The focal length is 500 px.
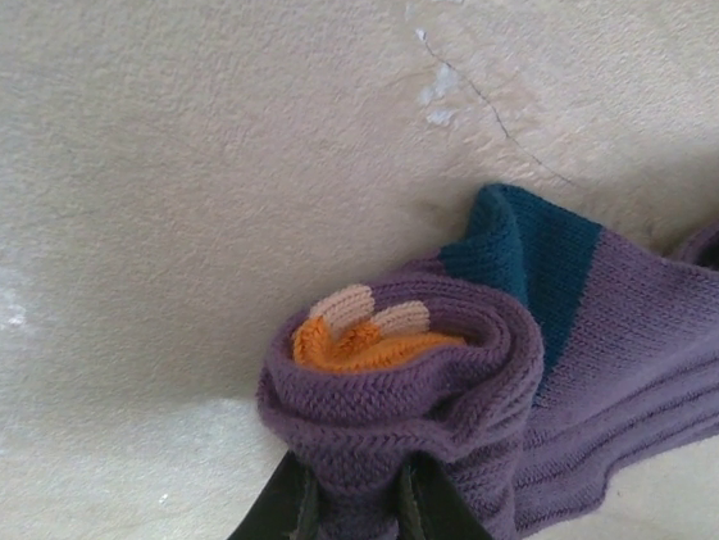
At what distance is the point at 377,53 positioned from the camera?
0.291 ft

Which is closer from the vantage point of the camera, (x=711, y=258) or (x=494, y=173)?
(x=494, y=173)

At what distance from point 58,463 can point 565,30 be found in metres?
0.131

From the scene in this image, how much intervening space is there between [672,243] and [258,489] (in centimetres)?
12.3

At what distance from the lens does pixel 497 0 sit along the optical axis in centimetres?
9.3

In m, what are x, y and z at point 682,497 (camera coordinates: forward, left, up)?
(0.186, -0.120, -0.084)

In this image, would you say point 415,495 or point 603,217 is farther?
point 603,217

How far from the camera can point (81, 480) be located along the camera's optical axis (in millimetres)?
97

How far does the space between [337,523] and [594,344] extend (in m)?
0.065

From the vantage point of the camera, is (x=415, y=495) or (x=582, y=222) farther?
(x=582, y=222)

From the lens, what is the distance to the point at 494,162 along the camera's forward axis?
10.5cm

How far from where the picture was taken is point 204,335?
96 mm

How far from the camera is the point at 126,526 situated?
0.105m

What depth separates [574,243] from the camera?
10.5 cm

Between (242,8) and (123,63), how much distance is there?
2.0 cm

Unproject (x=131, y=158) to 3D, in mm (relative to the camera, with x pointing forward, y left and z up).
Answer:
(81, 37, 18)

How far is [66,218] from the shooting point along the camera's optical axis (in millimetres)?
80
